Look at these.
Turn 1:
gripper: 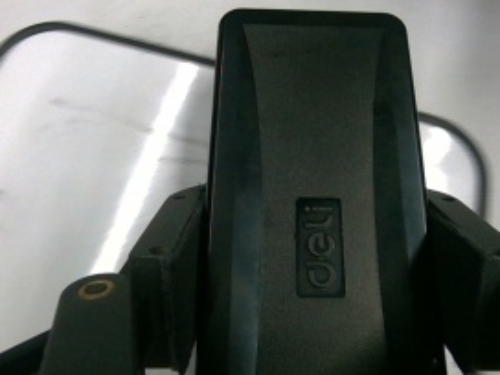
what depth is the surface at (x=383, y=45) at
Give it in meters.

roughly 0.090 m

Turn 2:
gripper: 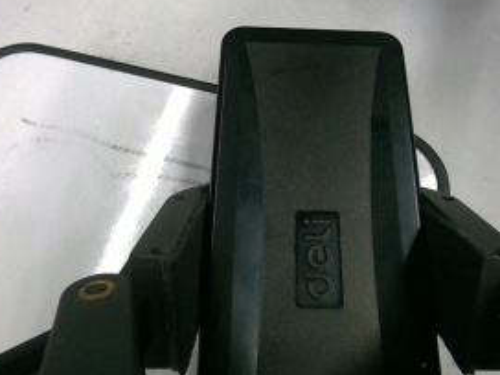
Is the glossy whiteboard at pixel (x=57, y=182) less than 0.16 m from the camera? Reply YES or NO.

YES

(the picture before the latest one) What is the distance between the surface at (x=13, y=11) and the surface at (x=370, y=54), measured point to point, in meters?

roughly 0.128 m

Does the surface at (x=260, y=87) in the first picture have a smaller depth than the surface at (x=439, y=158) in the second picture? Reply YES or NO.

YES

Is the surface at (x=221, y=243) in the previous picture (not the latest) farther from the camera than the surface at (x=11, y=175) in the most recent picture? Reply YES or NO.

NO

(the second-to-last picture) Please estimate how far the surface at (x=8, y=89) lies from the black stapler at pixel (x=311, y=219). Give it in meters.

roughly 0.109 m

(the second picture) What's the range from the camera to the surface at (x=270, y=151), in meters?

roughly 0.084 m

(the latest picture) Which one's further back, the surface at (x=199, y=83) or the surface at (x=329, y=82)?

the surface at (x=199, y=83)

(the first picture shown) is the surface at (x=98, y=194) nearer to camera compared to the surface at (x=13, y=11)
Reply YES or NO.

YES

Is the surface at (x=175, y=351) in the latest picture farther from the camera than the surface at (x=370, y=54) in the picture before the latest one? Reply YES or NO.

NO

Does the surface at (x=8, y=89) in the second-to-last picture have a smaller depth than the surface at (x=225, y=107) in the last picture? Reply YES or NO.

NO

